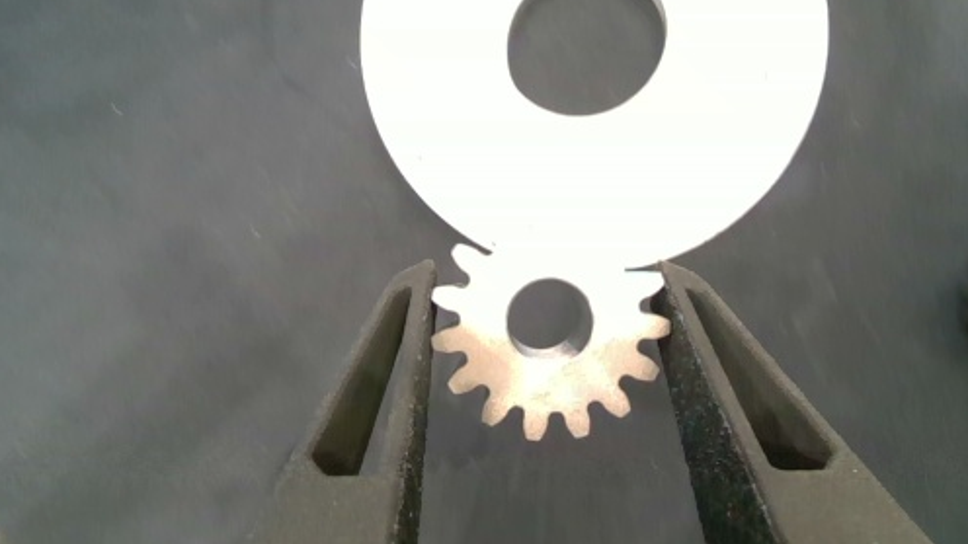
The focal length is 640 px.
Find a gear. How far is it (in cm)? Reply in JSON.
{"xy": [547, 381], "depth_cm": 11.1}
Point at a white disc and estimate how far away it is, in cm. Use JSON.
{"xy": [625, 182], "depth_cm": 19.3}
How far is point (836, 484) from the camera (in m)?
0.07
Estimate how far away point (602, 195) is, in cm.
19.4
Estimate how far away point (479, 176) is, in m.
0.20
